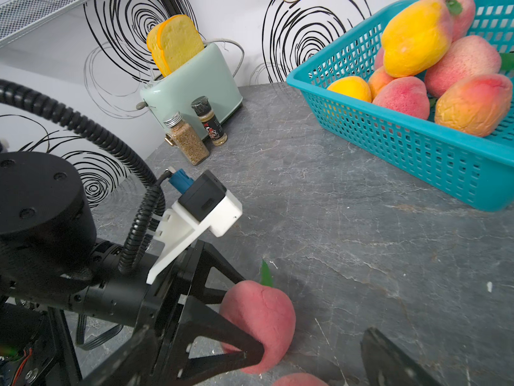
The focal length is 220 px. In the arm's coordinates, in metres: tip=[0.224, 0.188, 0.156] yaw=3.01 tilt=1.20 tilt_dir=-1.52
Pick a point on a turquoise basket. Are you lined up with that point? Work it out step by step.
Turquoise basket: at (407, 143)
Spot straight below the gripper: (327, 353)
Error right in the picture ≈ 0.129 m
Error up in the picture ≈ 0.171 m
Picture right, in the arm's axes = (cos(yaw), sin(yaw)) = (cos(3.01), sin(3.01)) = (-0.991, 0.131)
Picture up, in the arm's axes = (-sin(yaw), cos(yaw)) = (-0.131, -0.991)
Move = error right × picture right + error up × picture up = 0.129 × (-0.991, 0.131) + 0.171 × (-0.131, -0.991) = (-0.150, -0.153) m
Target = tip + move = (0.224, 0.188) + (-0.150, -0.153) = (0.074, 0.035) m
Length of the move = √((-0.150)² + (-0.153)²) = 0.214 m
Lined up (within 0.02 m)? 0.214 ≥ 0.02, so no
